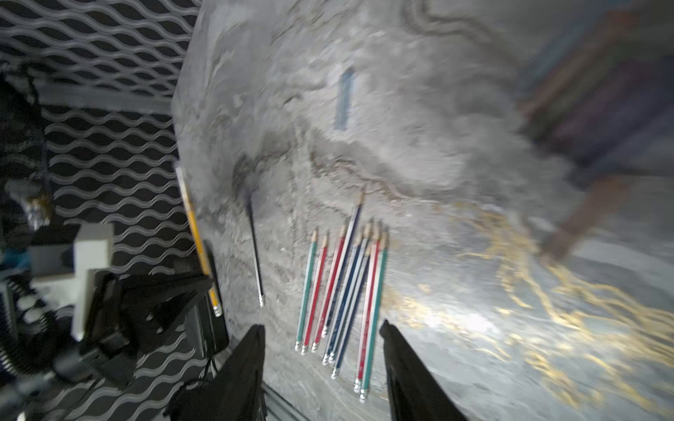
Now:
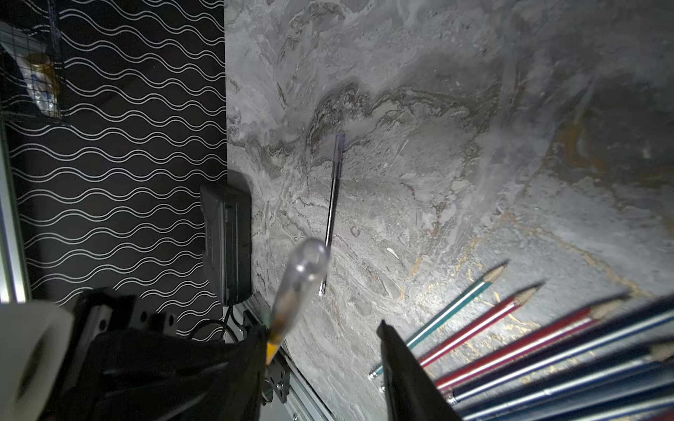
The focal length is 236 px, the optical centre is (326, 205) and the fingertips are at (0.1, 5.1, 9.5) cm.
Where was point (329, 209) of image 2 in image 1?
[252, 238]
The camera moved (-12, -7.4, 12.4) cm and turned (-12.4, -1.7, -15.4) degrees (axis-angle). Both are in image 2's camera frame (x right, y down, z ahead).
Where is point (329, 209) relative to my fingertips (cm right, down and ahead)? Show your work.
In image 1: (252, 238)
Lens distortion: small
Corrected for the turn = (252, 238) rotated by (12.4, 1.7, 15.4) degrees = (260, 167)
Parallax in x = 260 − 329 = -69 px
Pixels from centre = 260 − 326 = -66 px
Depth = (focal length × move right − pixels from centre × move ahead) / parallax = (236 × (-12) − (-66) × 12.4) / (-69) = (-2832 − (-818.4)) / (-69) = -2013.6 / (-69) = 29.2 cm
Right of the camera = (x − centre x) × depth / focal length = (329 − 326) × 29.2 / 236 = 0.4 cm
Down from the camera = (y − centre y) × depth / focal length = (209 − 205) × 29.2 / 236 = 0.5 cm
From the fingertips = (right, down, depth) − fingertips = (0.4, 0.5, 29.2) − (0.1, 5.1, 9.5) = (0.3, -4.6, 19.7) cm
Between the fingers? no
